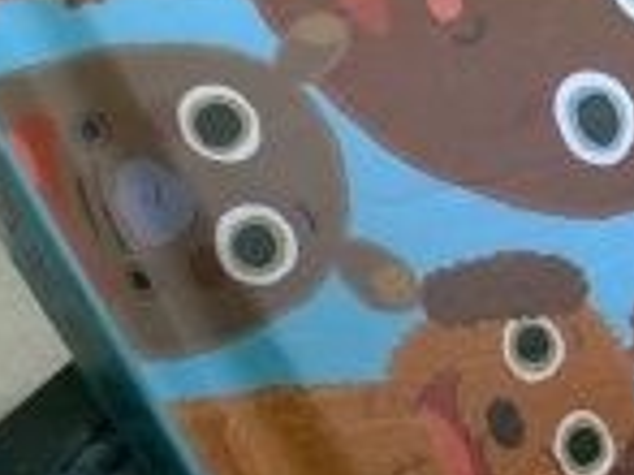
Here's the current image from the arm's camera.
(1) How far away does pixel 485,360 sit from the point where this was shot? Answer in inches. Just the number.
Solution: 2.9
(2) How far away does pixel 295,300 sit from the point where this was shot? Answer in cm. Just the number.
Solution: 7.0
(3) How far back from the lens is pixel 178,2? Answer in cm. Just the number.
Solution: 7.1
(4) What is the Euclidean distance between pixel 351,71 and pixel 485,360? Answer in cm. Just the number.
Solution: 2.5
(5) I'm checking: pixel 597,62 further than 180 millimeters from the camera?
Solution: No.
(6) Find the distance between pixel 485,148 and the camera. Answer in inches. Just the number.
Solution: 3.0
